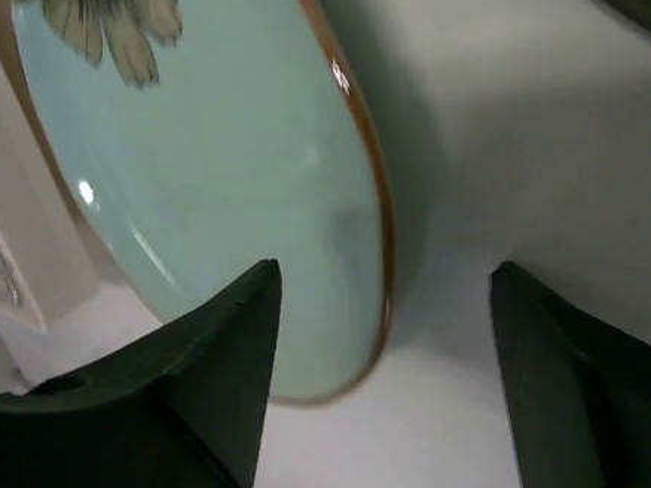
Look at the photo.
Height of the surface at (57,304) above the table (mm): 37
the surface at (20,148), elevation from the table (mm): 21
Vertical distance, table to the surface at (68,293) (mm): 30
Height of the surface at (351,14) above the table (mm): 0
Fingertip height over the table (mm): 16
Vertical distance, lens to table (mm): 107
